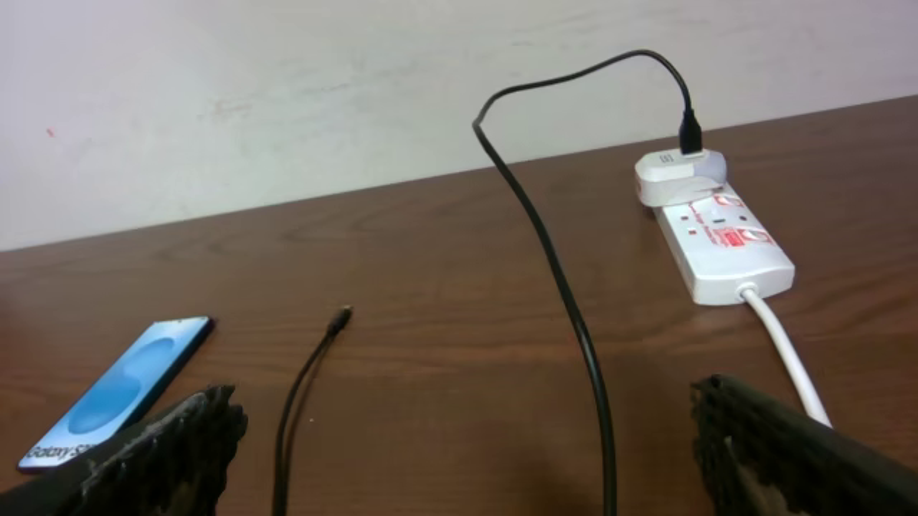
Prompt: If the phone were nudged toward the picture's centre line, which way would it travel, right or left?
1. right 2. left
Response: 1

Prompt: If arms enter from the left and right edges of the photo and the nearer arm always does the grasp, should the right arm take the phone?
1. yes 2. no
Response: 2

